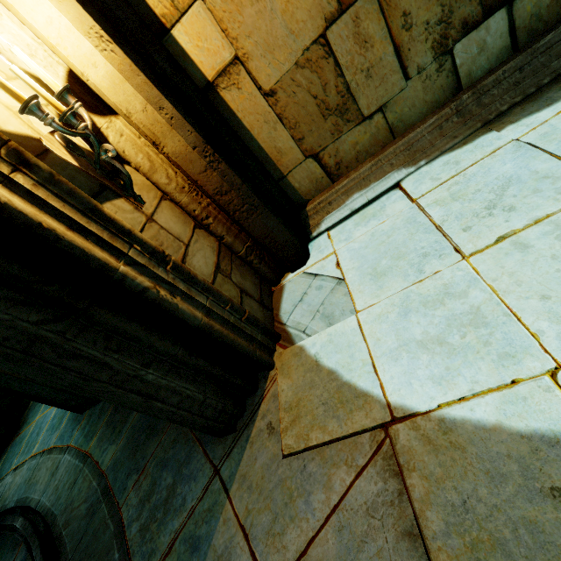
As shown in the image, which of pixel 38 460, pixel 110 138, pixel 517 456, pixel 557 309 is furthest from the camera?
pixel 38 460

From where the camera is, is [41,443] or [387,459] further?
[41,443]

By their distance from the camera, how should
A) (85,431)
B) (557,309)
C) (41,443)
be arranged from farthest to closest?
(41,443), (85,431), (557,309)

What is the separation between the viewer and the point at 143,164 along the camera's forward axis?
209 centimetres

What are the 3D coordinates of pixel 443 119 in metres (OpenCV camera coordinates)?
(1.46, -1.44, 2.51)

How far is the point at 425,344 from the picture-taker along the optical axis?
168 centimetres

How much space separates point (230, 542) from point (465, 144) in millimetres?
3475

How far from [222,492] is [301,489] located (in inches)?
27.2

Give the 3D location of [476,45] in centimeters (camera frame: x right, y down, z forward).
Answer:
(158, -190, 226)

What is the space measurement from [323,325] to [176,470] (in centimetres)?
179

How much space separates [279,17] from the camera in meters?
2.07

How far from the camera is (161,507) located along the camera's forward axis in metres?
2.29

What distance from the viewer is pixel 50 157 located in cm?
159

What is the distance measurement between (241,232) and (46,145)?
1473 mm

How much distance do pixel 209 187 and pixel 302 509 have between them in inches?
90.5

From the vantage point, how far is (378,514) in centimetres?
140

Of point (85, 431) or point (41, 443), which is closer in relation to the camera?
point (85, 431)

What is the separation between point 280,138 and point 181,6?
44.3 inches

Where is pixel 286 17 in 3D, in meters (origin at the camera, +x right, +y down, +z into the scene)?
(0.04, -1.95, 2.07)

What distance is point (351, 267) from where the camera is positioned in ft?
8.11

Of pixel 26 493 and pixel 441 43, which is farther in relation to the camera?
pixel 26 493

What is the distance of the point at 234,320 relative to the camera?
2.21 m

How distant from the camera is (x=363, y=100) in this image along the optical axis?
2469 millimetres
